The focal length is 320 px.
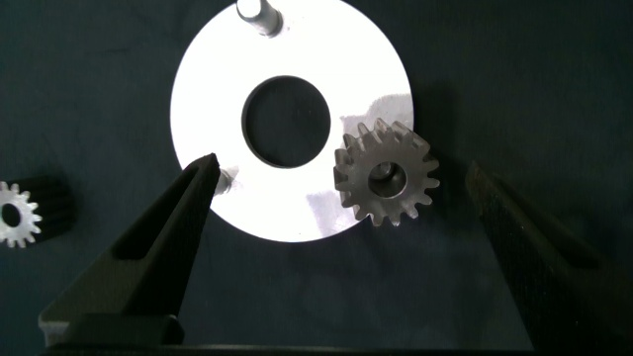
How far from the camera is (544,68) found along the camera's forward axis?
15.8 centimetres

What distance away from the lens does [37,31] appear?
0.19m

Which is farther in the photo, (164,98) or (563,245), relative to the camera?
(164,98)

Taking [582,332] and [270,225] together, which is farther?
[270,225]

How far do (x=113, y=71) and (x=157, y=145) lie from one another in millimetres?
51

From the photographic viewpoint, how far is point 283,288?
19.9cm

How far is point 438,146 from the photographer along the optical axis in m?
0.17

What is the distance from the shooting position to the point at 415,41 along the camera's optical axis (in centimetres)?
16.4

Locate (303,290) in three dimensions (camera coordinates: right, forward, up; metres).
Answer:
(-0.008, 0.197, -0.069)

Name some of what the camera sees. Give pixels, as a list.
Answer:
- white ring-shaped disc (207,89)

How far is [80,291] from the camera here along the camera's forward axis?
67 mm

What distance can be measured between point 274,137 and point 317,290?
96 millimetres

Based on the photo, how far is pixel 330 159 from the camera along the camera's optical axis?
0.17 metres

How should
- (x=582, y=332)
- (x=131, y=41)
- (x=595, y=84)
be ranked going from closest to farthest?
(x=582, y=332), (x=595, y=84), (x=131, y=41)

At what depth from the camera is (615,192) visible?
16.3 cm

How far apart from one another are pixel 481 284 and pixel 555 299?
116 mm

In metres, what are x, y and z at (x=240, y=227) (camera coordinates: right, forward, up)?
(-0.044, 0.188, -0.029)

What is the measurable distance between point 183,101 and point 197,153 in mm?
30
